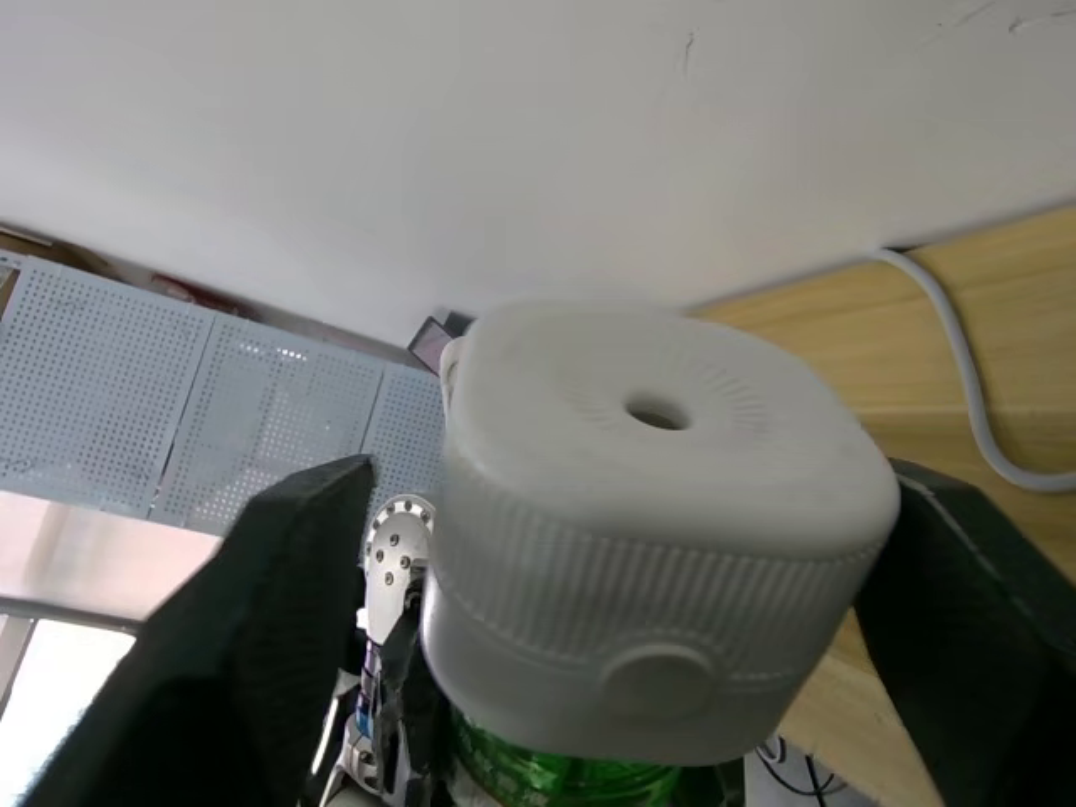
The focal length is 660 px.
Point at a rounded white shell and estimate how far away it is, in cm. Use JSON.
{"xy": [658, 503], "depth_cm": 6.6}
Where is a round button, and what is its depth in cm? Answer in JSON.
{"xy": [648, 683], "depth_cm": 7.3}
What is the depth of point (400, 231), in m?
0.634
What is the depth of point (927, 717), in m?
0.072
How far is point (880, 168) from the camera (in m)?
0.323
